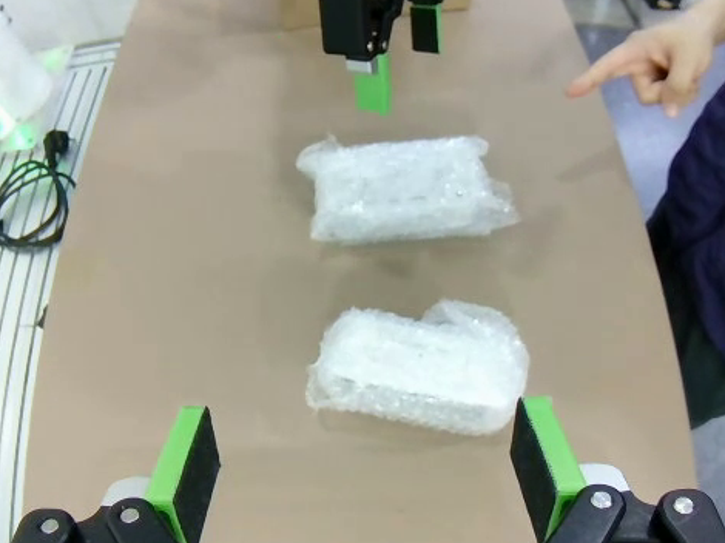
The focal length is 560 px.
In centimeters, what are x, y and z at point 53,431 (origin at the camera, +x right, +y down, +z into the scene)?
(-28.1, 14.7, 44.5)

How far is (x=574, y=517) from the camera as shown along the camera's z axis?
0.292ft

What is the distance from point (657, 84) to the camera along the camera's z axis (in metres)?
0.45

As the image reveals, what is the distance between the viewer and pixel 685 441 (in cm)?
41.7

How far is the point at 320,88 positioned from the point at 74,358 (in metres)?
0.39

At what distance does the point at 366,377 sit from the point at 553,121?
1.206 ft

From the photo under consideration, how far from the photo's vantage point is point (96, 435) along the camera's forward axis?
1.454ft

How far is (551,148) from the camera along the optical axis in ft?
1.83

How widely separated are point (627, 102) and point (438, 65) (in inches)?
57.04

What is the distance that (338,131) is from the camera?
57.8cm

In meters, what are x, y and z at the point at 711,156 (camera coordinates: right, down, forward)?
(0.388, -0.125, 0.532)

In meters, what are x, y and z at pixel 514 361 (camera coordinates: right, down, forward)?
(0.106, 0.063, 0.381)

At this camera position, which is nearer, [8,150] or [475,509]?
[475,509]

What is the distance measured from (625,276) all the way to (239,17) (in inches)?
22.07

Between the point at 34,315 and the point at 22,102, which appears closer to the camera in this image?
the point at 34,315

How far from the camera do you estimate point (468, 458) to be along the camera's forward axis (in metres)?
0.43

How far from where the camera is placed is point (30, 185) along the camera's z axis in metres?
0.73

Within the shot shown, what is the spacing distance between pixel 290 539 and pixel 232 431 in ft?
0.33

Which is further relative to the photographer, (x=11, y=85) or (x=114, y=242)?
(x=11, y=85)

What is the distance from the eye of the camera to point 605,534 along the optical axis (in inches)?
3.32

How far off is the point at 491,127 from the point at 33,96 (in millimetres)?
709

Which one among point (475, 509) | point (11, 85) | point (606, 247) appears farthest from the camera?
point (11, 85)

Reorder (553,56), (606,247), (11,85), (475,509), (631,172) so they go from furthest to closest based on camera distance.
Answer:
(631,172) → (11,85) → (553,56) → (606,247) → (475,509)
